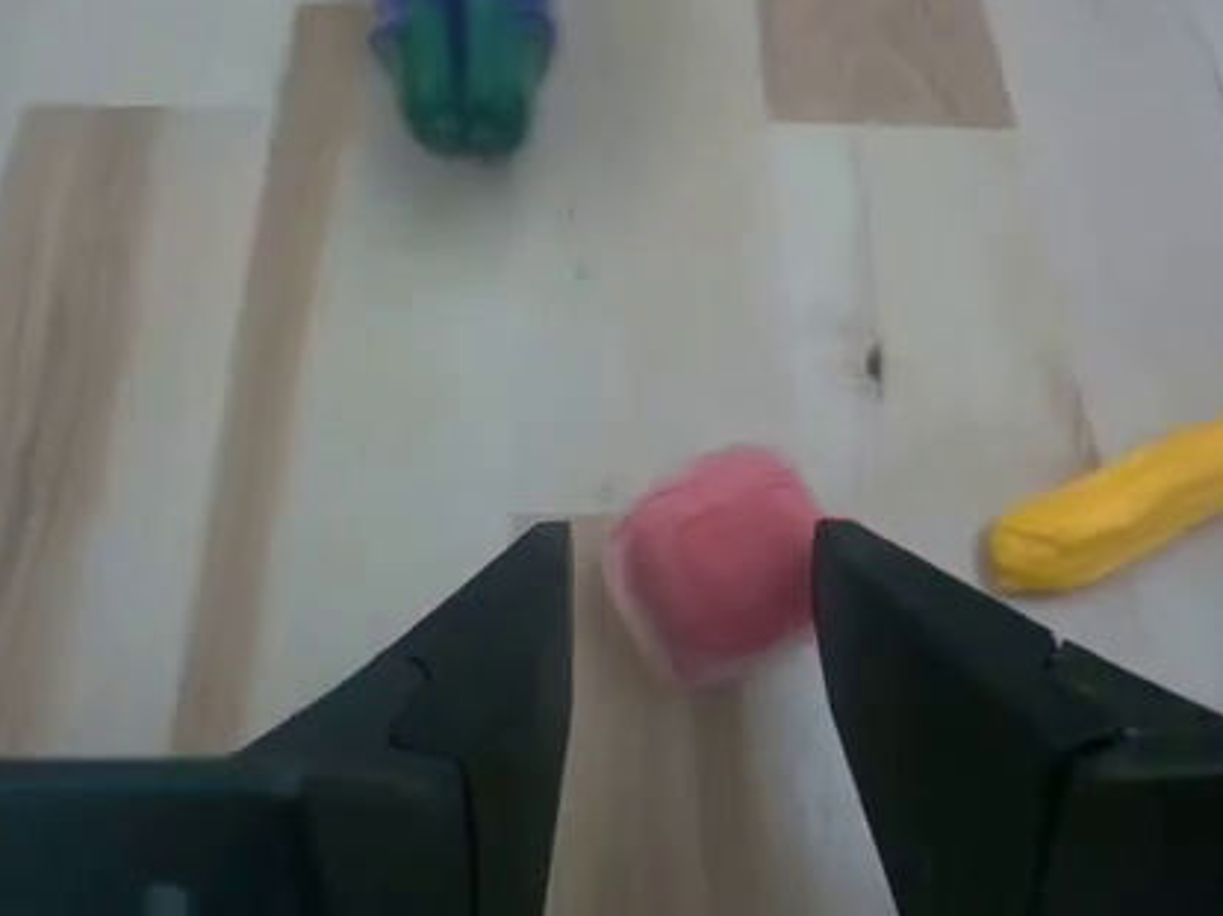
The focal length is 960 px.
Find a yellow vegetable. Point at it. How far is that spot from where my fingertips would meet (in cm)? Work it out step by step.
Where the fingertips would meet: pixel (699, 554), depth ≈ 10.9 cm
Yellow vegetable: pixel (1088, 528), depth ≈ 13.1 cm
Ahead = object depth - fingertip depth = 13.1 - 10.9 = 2.2 cm
Right of the fingertips ≈ 5.6 cm
Down from the fingertips ≈ 0.0 cm
Total distance = √(ahead² + right² + down²) = √(2.2² + 5.6² + 0.0²) = 6.0 cm
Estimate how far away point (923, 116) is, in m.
0.175
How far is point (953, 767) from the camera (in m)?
0.072
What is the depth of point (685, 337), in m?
0.152
